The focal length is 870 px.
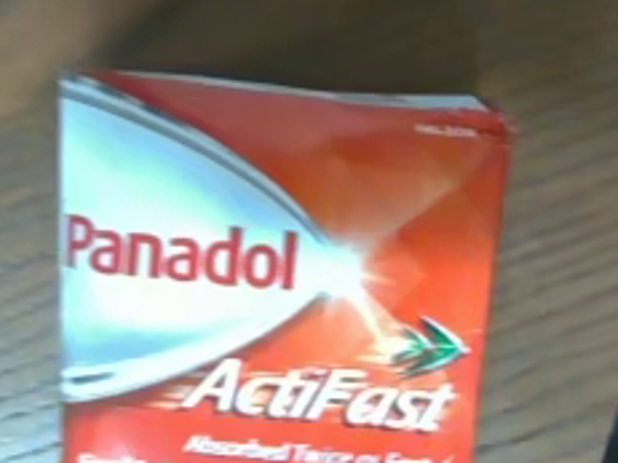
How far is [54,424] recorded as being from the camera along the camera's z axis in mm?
172

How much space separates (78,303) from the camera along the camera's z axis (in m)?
0.135

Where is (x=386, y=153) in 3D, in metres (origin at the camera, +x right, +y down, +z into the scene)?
(0.012, -0.012, 0.137)

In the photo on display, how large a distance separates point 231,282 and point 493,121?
0.048m

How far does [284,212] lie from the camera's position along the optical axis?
5.32 inches

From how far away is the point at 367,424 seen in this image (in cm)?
14.0

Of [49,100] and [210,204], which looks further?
[49,100]

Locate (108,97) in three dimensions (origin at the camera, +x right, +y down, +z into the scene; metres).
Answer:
(-0.031, -0.021, 0.132)

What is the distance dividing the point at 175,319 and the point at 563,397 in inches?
3.14

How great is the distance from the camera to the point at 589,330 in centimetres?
17.2

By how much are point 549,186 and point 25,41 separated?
0.340 ft

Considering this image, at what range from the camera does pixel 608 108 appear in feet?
0.548

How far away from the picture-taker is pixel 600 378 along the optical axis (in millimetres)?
173

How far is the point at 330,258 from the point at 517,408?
0.059 m

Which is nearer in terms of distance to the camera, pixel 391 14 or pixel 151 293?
pixel 151 293

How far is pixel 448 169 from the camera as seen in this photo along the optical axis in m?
0.138

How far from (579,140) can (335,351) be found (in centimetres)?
6.5

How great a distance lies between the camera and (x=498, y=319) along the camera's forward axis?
0.171 metres

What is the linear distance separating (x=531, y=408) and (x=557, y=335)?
1.5 cm

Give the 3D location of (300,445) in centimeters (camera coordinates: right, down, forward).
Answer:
(-0.2, 3.3, 13.9)
